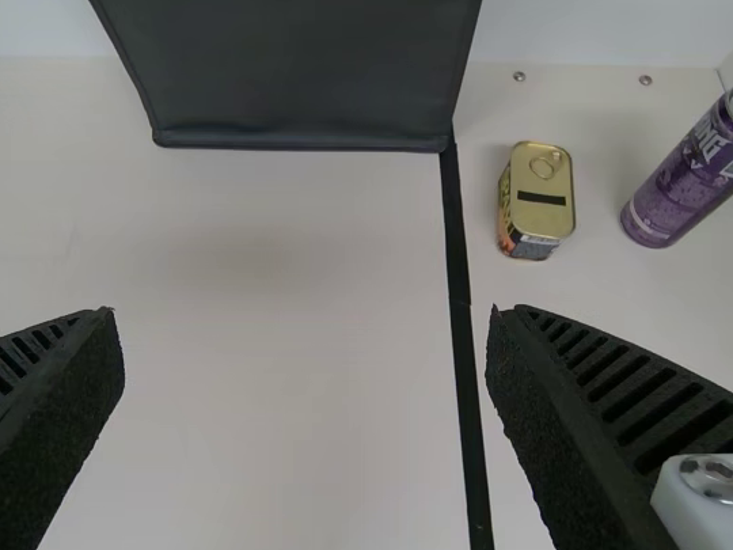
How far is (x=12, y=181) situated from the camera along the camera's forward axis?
50.6 centimetres

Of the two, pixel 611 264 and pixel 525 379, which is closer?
pixel 525 379

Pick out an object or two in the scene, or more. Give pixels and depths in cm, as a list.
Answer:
- food tin [538, 200]: 46.9 cm

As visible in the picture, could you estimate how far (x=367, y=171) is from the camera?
53.0 centimetres

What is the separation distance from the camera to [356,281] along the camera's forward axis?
477 millimetres

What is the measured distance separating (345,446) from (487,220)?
0.248 m

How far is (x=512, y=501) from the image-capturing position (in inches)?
15.89

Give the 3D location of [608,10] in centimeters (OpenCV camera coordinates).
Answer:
(24.6, -26.9, 55.4)

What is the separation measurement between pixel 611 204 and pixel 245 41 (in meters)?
0.372

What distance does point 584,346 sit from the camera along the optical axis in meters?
0.096

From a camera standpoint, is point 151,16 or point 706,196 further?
point 706,196

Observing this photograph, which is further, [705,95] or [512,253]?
[705,95]

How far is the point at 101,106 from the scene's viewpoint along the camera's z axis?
21.71 inches

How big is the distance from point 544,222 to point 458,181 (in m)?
0.106

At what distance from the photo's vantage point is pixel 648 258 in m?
0.506

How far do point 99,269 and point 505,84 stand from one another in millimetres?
458

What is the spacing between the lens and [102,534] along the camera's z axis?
0.376 meters

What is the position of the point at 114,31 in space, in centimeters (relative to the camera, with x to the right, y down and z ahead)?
(-19.9, -19.2, 41.4)
